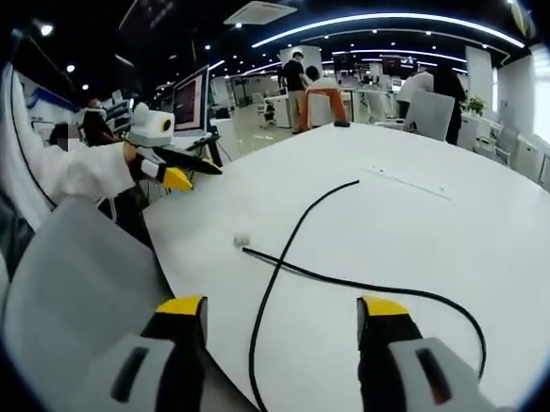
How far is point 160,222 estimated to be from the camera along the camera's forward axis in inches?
19.66

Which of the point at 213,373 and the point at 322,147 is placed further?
the point at 322,147

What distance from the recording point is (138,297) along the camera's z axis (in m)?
0.250

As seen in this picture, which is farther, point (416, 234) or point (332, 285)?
point (416, 234)

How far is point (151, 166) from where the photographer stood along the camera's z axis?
275mm

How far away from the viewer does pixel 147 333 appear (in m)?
0.084

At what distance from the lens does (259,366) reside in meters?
0.184

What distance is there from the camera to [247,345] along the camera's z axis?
21.0cm

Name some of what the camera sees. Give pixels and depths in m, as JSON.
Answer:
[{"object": "monitor", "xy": [191, 103], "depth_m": 0.617}]

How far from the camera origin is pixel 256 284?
0.295m

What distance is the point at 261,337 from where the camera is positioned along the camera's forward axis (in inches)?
8.59

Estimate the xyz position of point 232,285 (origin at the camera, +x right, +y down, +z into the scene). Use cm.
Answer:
(-7.0, 12.7, 29.9)

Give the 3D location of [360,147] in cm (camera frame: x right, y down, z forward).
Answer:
(33.6, -23.4, 71.2)

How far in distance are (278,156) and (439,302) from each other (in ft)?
2.248

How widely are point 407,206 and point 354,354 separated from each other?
34.1 centimetres

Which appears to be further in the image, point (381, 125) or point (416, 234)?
point (381, 125)

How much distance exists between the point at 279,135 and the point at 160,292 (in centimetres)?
378.8

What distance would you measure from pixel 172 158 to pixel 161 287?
247 millimetres
